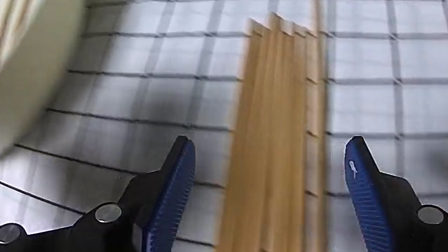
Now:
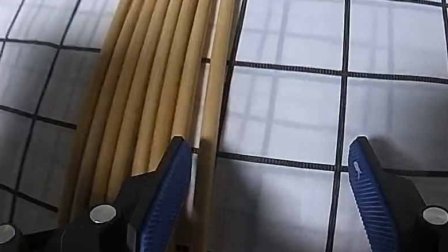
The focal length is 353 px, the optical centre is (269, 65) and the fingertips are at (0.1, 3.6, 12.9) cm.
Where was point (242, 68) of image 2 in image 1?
[335, 138]
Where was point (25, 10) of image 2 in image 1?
[150, 97]
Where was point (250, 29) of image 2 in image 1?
[336, 110]
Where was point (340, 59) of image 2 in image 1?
[396, 127]
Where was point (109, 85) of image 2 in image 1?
[247, 157]
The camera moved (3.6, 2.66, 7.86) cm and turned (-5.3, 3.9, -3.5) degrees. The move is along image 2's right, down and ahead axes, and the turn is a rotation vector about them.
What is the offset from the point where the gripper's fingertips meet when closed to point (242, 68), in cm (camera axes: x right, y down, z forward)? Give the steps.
Match in image 1: (335, 138)
Lens distortion: small
Without the rotation = (335, 138) rotated by (5.3, -3.9, 3.5) degrees = (306, 107)
Parallax in x = 306 - 242 = 64 px
Pixels from centre = 306 - 269 = 37 px
Depth = (focal length * move right - pixels from centre * move ahead) / parallax = (353 * 3.6 - 37 * 7.86) / 64 = (1270.8 - 290.82) / 64 = 979.98 / 64 = 15.3 cm
Right of the camera = (x - centre x) * depth / focal length = (242 - 269) * 15.3 / 353 = -1.2 cm
Down from the camera = (y - centre y) * depth / focal length = (68 - 65) * 15.3 / 353 = 0.1 cm
Offset = (right, down, depth) - fingertips = (-1.2, 0.1, 15.3) - (0.1, 3.6, 12.9) = (-1.3, -3.5, 2.4) cm
Between the fingers? no
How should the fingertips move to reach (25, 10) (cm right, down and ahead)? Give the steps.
Match in image 1: (150, 97)
Lens distortion: too large to triangulate
Estimated depth: about 17.3 cm
Right of the camera: about -14.7 cm
Down from the camera: about -3.3 cm
Offset = (right, down, depth) - fingertips = (-14.7, -3.3, 17.3) - (0.1, 3.6, 12.9) = (-14.8, -6.9, 4.4) cm
Between the fingers? no
